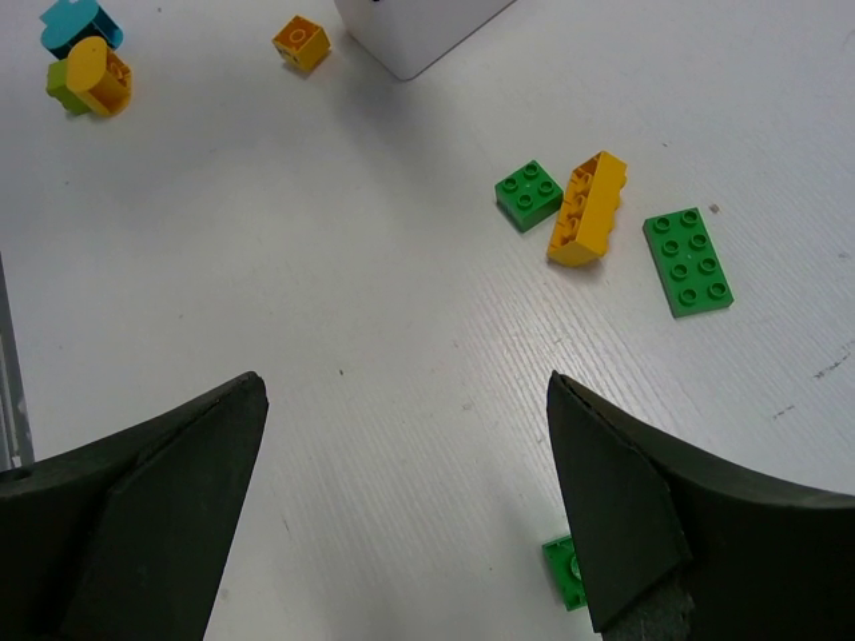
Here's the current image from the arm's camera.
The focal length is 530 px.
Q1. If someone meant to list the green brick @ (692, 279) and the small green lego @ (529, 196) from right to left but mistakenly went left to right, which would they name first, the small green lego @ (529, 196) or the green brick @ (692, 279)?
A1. the small green lego

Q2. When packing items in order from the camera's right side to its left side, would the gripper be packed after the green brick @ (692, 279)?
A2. yes

